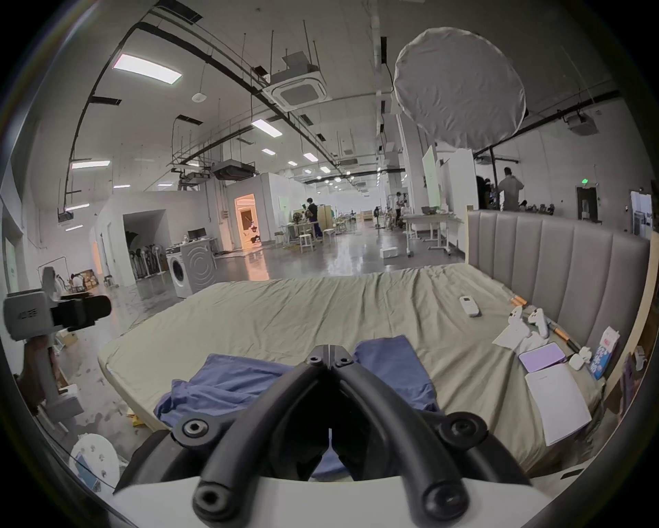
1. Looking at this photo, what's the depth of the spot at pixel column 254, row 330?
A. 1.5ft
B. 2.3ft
B. 2.3ft
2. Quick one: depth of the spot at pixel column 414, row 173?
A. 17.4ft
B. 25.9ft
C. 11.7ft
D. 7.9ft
A. 17.4ft
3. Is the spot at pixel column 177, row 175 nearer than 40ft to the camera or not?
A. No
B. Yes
B. Yes
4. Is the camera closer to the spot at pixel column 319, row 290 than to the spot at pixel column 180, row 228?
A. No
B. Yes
B. Yes
